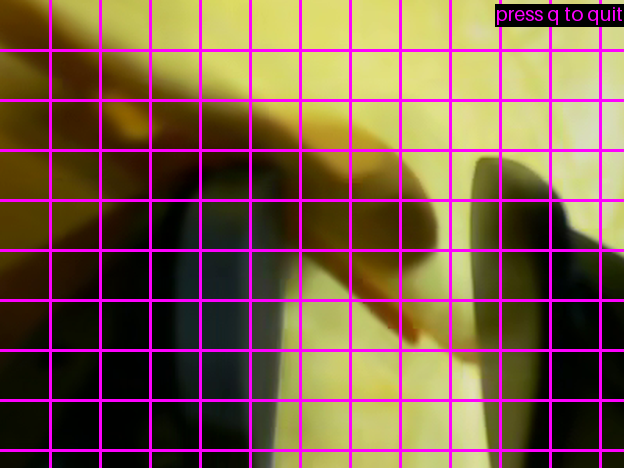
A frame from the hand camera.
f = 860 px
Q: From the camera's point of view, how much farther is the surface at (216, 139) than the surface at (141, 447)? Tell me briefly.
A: Looks like 35 mm.
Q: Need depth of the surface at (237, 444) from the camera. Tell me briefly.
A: Roughly 83 mm.
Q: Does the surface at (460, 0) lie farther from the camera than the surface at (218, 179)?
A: Yes.
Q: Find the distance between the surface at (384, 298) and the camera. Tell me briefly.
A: Approximately 139 mm.
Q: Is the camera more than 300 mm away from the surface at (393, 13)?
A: No.
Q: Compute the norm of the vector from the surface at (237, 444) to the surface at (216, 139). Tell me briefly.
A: Roughly 50 mm in a straight line.
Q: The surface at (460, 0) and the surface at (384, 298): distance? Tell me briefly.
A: Around 50 mm.
